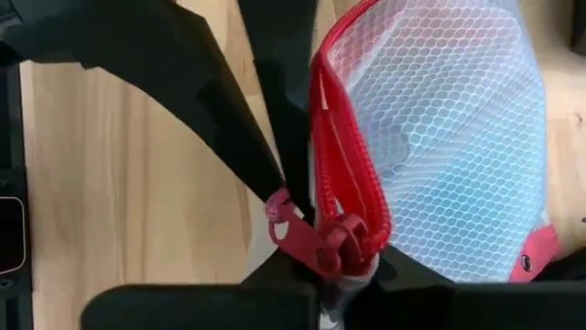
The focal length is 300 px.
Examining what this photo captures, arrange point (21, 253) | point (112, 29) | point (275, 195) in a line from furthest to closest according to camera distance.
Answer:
1. point (21, 253)
2. point (275, 195)
3. point (112, 29)

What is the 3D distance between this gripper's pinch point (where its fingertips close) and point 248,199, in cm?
11.9

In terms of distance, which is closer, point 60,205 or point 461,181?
point 461,181

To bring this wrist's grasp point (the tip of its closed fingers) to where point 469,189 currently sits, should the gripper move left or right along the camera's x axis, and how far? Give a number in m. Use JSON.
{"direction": "right", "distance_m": 0.062}

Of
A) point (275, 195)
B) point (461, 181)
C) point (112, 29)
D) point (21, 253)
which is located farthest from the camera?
point (21, 253)

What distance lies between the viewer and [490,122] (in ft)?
0.397

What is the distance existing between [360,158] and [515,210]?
0.335ft

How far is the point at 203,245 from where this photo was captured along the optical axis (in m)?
0.210

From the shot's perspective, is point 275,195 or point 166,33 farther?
point 275,195

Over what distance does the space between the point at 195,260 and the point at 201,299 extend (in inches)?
7.46

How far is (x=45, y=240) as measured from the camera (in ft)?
0.626

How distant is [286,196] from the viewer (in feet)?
0.289

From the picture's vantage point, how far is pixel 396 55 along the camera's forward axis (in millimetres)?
111

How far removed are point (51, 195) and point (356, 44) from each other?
21.3 centimetres

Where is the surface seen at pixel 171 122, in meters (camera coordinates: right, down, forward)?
(-0.089, -0.032, 0.214)

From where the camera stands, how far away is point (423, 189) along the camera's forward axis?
116 millimetres

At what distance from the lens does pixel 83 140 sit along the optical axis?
0.201 m

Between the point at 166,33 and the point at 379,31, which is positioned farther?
the point at 379,31

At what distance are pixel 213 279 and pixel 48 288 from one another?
0.103 m

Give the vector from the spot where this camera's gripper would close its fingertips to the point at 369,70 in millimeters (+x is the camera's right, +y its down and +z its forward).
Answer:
(17, -55, 1)

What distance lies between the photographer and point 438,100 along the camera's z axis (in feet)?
0.364

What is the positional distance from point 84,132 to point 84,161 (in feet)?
0.067

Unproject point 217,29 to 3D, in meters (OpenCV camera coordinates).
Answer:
(-0.059, -0.106, 0.227)

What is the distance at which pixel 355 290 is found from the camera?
0.224 feet

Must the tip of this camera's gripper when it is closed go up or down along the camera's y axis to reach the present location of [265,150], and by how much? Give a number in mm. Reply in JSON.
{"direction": "up", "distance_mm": 23}

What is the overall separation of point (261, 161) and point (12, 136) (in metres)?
0.206

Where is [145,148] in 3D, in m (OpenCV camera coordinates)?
(-0.106, -0.014, 0.208)
